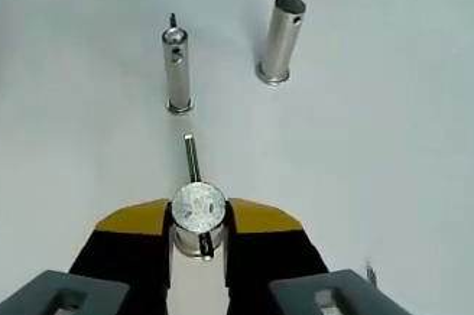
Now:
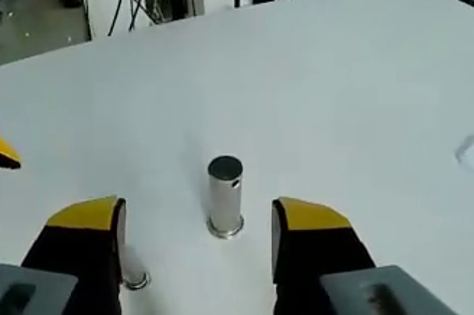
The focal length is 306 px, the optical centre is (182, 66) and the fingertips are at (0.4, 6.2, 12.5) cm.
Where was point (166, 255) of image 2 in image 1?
[212, 88]
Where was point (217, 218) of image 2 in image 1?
[267, 63]
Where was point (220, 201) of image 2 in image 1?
[275, 43]
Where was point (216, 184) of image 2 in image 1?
[279, 17]
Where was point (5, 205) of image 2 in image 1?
[63, 35]
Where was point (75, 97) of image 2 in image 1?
out of view
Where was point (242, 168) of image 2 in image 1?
[304, 8]
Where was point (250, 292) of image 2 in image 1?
[284, 139]
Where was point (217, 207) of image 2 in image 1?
[270, 51]
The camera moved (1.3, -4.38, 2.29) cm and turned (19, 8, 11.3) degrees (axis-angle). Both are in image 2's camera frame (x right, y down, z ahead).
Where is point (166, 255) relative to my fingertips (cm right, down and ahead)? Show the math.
Same point in image 1: (212, 88)
Lens distortion: too large to triangulate
Depth by eye ≈ 17.7 cm
Right of the camera ≈ -1.1 cm
Down from the camera ≈ 12.6 cm
Offset = (right, down, depth) − fingertips = (-1.1, 12.6, 17.7) − (0.4, 6.2, 12.5) = (-1.5, 6.4, 5.2) cm
Would closing now pinch that exact spot? no
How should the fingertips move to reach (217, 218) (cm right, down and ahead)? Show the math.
Same point in image 1: (267, 63)
Lens distortion: too large to triangulate
Depth by eye ≈ 17.7 cm
Right of the camera ≈ 2.2 cm
Down from the camera ≈ 9.7 cm
Offset = (right, down, depth) − fingertips = (2.2, 9.7, 17.7) − (0.4, 6.2, 12.5) = (1.8, 3.5, 5.2) cm
Would closing now pinch that exact spot? no
